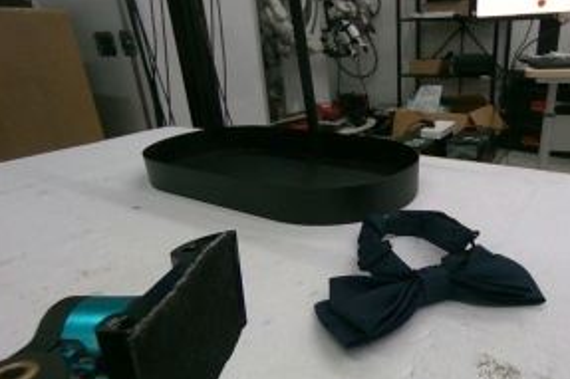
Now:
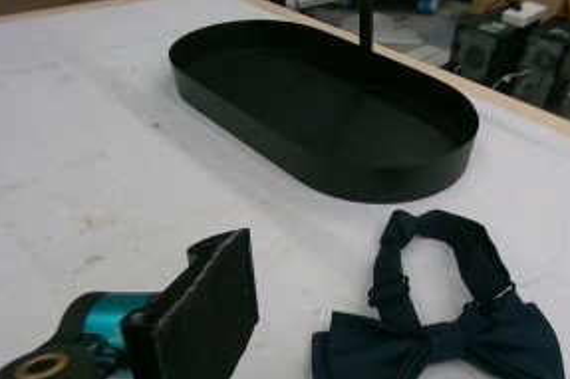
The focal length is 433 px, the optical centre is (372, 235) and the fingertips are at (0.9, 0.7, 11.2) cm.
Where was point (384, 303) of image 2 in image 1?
[373, 264]
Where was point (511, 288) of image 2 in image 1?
[476, 237]
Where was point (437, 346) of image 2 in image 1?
[427, 280]
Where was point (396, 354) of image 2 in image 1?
[393, 292]
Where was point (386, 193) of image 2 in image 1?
[354, 212]
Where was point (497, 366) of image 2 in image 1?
[482, 289]
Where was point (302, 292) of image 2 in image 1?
[297, 284]
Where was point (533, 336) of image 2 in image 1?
[505, 267]
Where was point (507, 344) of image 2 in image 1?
[485, 274]
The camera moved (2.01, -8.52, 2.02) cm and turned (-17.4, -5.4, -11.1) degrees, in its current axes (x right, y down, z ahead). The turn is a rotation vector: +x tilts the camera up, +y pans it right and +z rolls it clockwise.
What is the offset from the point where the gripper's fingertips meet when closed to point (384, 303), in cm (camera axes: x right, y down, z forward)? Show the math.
Same point in image 1: (373, 264)
Lens distortion: small
With the camera's turn undone = (373, 264) rotated by (17.4, 5.4, 11.1) degrees = (422, 135)
Shift in y = 135 - 303 = -168 px
Pixels from centre = 135 - 235 = -100 px
Depth = (focal length * move down - pixels from centre * move ahead) / shift = (433 * (-8.52) - (-100) * 2.02) / (-168) = (-3689.16 - (-202)) / (-168) = -3487.16 / (-168) = 20.8 cm
Right of the camera = (x - centre x) * depth / focal length = (384 - 372) * 20.8 / 433 = 0.6 cm
Down from the camera = (y - centre y) * depth / focal length = (303 - 235) * 20.8 / 433 = 3.3 cm
Offset = (right, down, depth) - fingertips = (0.6, 3.3, 20.8) - (0.9, 0.7, 11.2) = (-0.3, 2.6, 9.6) cm
Is that point where the fingertips would close? no
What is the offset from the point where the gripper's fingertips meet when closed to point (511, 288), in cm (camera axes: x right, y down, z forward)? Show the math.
Same point in image 1: (476, 237)
Lens distortion: small
With the camera's turn undone = (476, 237) rotated by (17.4, 5.4, 11.1) degrees = (536, 127)
Shift in y = 127 - 288 = -161 px
Pixels from centre = 127 - 235 = -108 px
Depth = (focal length * move down - pixels from centre * move ahead) / shift = (433 * (-8.52) - (-108) * 2.02) / (-161) = (-3689.16 - (-218.16)) / (-161) = -3471 / (-161) = 21.6 cm
Right of the camera = (x - centre x) * depth / focal length = (511 - 372) * 21.6 / 433 = 6.9 cm
Down from the camera = (y - centre y) * depth / focal length = (288 - 235) * 21.6 / 433 = 2.6 cm
Offset = (right, down, depth) - fingertips = (6.9, 2.6, 21.6) - (0.9, 0.7, 11.2) = (6.0, 1.9, 10.4) cm
Is that point where the fingertips would close? no
